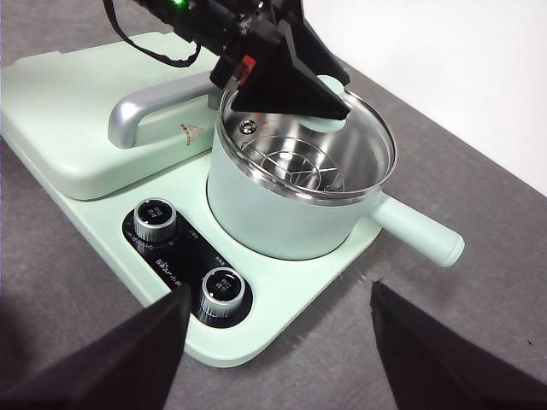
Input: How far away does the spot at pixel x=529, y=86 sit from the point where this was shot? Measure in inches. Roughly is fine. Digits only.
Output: 22
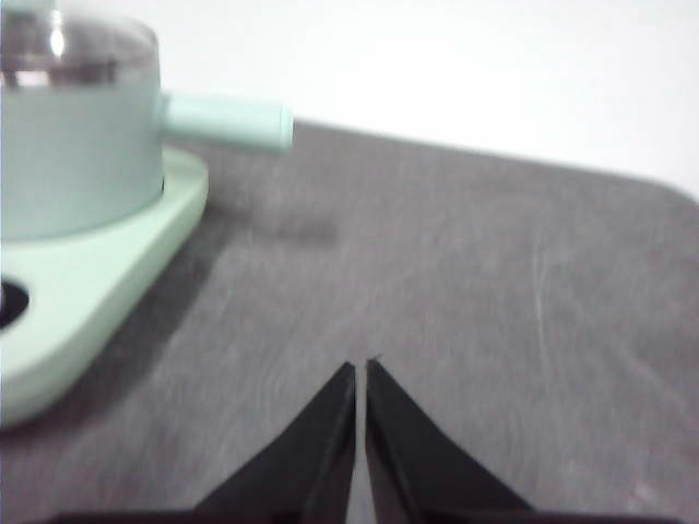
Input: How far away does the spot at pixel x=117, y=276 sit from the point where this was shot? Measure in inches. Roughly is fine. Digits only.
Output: 10
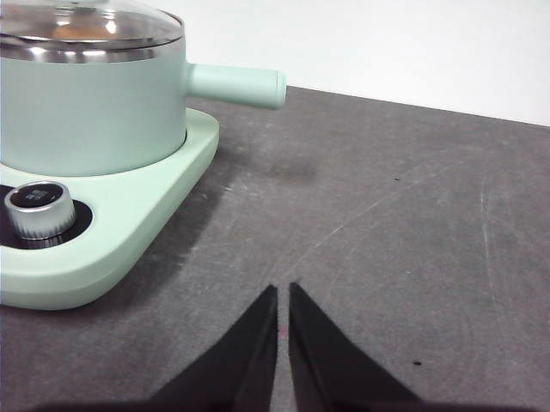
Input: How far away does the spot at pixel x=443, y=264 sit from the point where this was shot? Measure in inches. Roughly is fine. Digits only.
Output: 13
